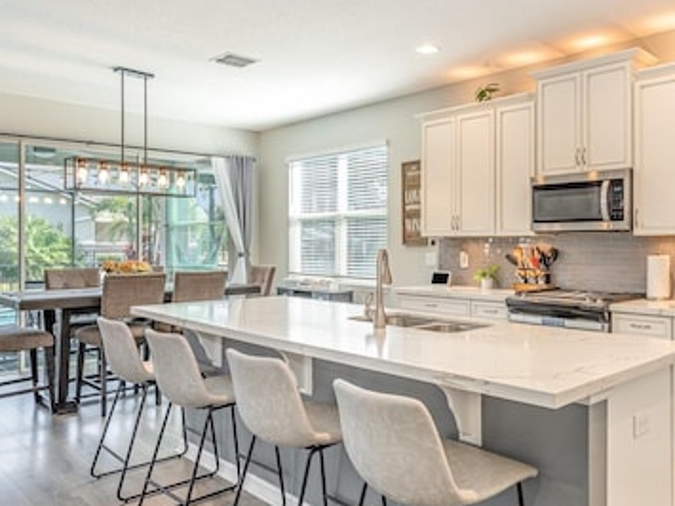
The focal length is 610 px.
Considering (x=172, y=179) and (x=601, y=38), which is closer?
(x=601, y=38)

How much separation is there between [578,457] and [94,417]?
402 cm

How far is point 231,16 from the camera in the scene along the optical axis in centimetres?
394

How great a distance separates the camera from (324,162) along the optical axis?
695 cm

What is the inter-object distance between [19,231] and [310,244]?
9.37 feet

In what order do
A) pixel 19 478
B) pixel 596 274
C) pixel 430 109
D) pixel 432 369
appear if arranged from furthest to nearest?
pixel 430 109, pixel 596 274, pixel 19 478, pixel 432 369

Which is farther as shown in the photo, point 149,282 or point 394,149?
point 394,149

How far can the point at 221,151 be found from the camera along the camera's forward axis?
25.1 ft

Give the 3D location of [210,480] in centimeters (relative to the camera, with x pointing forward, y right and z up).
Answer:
(348, -68, -125)

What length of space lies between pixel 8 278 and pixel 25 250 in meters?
0.30

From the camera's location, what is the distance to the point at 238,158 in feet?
25.1

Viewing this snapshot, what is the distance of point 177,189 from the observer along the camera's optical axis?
7.31m

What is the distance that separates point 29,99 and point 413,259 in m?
4.00

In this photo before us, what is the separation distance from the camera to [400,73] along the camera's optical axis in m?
5.11

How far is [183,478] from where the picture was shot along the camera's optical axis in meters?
3.53

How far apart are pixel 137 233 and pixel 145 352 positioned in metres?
2.03

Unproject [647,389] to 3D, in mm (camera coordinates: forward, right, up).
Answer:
(1939, 1044, -458)

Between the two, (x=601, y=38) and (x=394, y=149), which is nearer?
(x=601, y=38)

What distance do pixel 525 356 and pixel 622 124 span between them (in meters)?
2.50

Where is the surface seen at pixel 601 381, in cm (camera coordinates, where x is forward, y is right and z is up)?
(161, 73, -35)

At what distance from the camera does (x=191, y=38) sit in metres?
4.41

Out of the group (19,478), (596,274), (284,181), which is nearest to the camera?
(19,478)

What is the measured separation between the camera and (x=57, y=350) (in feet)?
17.2
